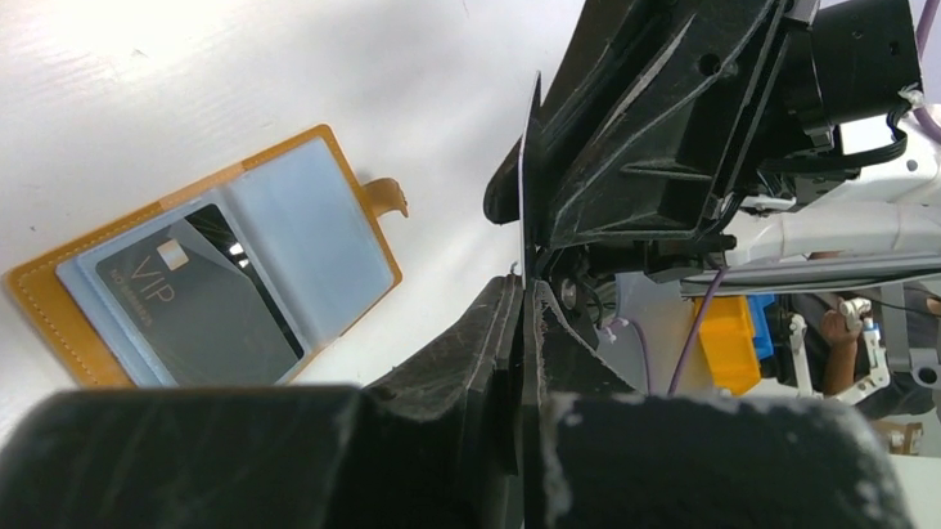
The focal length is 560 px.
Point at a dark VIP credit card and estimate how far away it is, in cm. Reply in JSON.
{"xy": [180, 278], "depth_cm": 22.7}
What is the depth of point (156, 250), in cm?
22.1
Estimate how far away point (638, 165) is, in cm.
18.6
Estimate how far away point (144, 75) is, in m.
0.229
